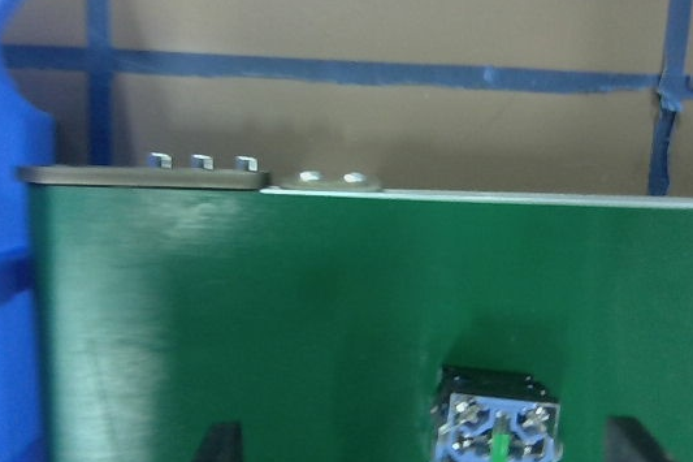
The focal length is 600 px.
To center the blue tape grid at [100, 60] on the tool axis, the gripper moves 130 millimetres left and 113 millimetres up.
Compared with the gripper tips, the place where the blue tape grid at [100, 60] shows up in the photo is higher.
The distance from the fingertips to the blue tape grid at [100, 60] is 205 millimetres.
